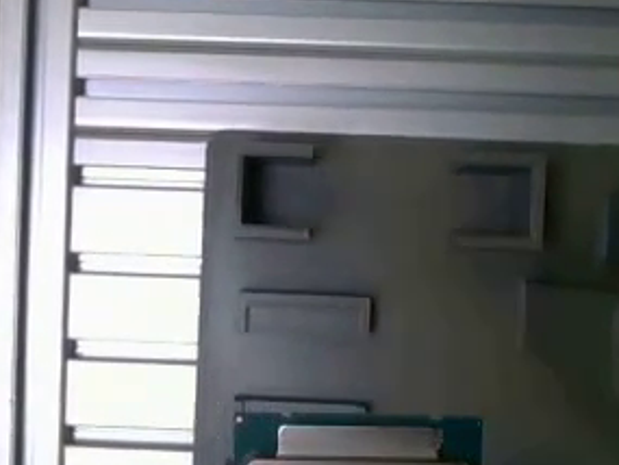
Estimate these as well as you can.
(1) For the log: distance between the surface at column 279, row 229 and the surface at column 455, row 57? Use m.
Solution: approximately 0.118m
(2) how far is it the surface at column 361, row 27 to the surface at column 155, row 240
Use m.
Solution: approximately 0.133m
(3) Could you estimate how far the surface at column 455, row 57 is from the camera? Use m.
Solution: approximately 0.390m
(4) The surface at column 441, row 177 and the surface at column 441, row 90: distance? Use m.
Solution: approximately 0.040m
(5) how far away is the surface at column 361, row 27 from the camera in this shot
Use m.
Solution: approximately 0.391m
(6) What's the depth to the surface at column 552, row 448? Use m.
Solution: approximately 0.382m
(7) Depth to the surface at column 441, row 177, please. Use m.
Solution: approximately 0.383m
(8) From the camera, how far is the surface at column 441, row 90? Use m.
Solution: approximately 0.390m
